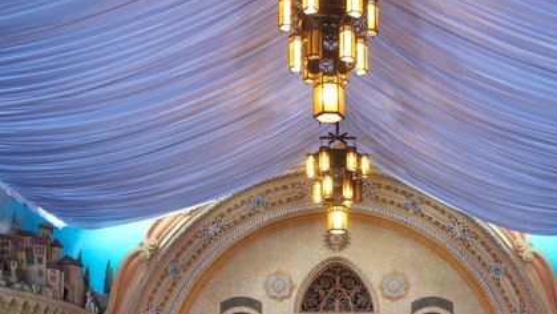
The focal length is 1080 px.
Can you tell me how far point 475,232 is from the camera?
83.0ft

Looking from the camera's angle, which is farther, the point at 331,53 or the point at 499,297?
the point at 499,297

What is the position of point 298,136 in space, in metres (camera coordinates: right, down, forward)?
(0.37, -0.37, 19.64)

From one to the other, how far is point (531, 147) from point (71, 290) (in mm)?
12731

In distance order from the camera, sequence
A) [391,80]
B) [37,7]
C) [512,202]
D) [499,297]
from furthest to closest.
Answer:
[499,297]
[512,202]
[391,80]
[37,7]

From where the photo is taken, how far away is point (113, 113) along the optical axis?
1386cm

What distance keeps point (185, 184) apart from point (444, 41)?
7.40 meters

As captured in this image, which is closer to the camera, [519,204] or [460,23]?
[460,23]

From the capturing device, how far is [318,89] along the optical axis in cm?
1098

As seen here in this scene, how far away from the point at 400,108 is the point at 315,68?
5.49 metres

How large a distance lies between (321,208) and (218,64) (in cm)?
1178

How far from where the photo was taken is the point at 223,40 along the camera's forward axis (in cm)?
1305

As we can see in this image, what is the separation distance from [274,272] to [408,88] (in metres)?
12.2

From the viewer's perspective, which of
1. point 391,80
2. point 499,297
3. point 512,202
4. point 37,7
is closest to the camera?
point 37,7

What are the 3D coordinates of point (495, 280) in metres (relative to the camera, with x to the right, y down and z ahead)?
(5.11, 2.89, 25.18)

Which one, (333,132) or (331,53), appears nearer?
(331,53)

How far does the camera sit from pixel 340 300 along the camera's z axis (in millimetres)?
26222

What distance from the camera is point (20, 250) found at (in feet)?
70.6

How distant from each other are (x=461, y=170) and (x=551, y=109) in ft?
15.0

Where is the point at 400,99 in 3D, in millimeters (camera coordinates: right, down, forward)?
(1753, -824, 15504)

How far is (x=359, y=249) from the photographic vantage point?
26214mm

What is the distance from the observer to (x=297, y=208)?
83.7ft

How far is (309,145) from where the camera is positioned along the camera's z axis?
2106 centimetres
